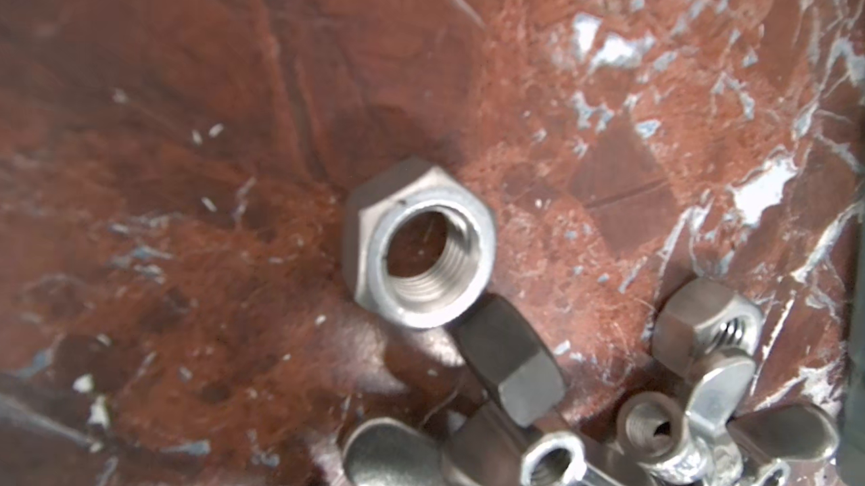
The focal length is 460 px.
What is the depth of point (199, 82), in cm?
6.4
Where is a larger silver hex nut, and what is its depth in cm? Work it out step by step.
Location: (708, 319)
Opposite edges: (680, 375), (732, 290)
Apparent span = √((732 - 680)² + (375 - 290)²) = 100 px
Actual span ≈ 2.3 cm
Depth = focal length × actual span / apparent span = 460 × 2.3 / 100 = 10.6 cm
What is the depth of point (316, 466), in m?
0.093
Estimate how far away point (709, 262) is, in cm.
11.9
